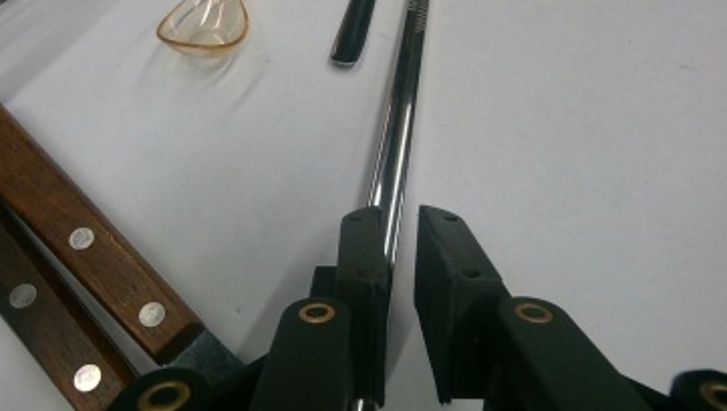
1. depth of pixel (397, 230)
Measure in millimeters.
Close to 110 mm.
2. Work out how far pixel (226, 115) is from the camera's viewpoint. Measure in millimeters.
Looks like 139 mm.
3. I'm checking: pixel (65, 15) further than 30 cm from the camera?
nope
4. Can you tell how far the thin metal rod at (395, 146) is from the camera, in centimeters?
Approximately 13.5 cm.
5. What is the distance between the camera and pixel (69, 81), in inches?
Estimated at 5.6 in.
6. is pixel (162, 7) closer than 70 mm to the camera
nope
